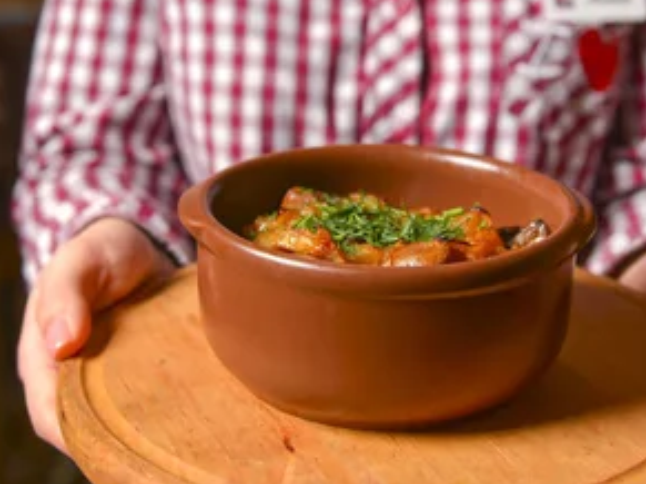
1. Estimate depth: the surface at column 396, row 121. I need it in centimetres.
123.7 cm.
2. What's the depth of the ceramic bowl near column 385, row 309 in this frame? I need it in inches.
35.5 in.
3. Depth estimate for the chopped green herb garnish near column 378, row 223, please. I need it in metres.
0.984 m.
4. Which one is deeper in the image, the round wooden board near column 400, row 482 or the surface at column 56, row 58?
The surface at column 56, row 58.
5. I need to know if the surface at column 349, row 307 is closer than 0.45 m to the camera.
No.
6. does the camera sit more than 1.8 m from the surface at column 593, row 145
No.
